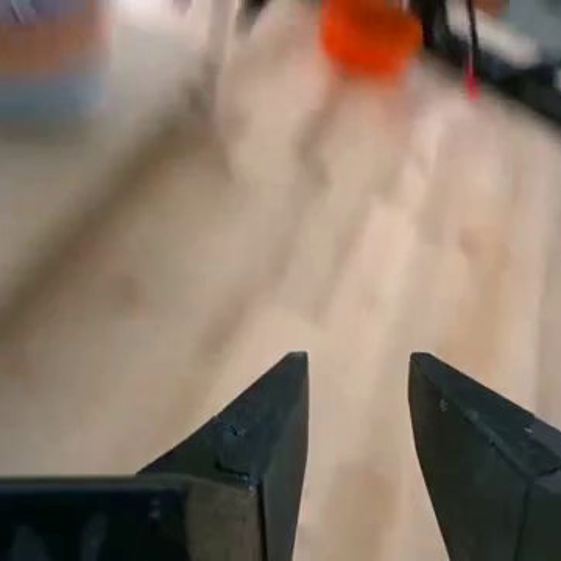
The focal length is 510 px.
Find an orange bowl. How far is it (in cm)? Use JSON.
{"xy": [370, 31], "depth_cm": 55.9}
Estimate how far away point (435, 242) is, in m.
0.47
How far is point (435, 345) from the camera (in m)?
0.41
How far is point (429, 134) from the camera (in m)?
0.56
